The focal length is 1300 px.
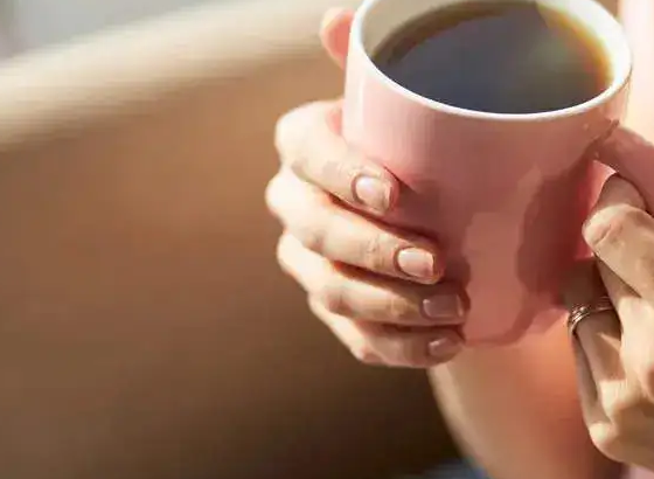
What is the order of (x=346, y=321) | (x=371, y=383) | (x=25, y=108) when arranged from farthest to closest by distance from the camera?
1. (x=371, y=383)
2. (x=25, y=108)
3. (x=346, y=321)

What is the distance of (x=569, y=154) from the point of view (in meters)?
0.49

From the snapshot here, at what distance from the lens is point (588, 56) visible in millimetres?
535

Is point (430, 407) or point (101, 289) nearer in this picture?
point (101, 289)

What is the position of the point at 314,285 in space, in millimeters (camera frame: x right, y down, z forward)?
(-6, 22, 616)

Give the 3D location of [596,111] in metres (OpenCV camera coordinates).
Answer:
(0.10, -0.05, 0.48)

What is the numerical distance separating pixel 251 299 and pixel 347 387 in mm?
115

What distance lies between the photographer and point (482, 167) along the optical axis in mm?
482

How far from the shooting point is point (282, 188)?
64 cm

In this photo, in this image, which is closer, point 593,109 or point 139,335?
point 593,109

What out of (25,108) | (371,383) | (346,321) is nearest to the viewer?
(346,321)

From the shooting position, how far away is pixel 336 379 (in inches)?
36.0

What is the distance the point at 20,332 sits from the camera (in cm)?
81

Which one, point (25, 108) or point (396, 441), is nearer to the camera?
point (25, 108)

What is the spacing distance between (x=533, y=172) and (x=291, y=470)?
1.66 feet

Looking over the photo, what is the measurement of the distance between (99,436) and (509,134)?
1.57ft

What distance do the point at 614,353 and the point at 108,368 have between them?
16.5 inches

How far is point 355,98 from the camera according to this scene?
20.4 inches

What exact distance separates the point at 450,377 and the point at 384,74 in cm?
28

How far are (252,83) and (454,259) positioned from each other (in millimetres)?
322

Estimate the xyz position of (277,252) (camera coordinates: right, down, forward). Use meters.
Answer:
(-0.03, 0.01, 0.79)

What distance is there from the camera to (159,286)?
83 centimetres

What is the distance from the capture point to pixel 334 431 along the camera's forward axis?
0.94 meters
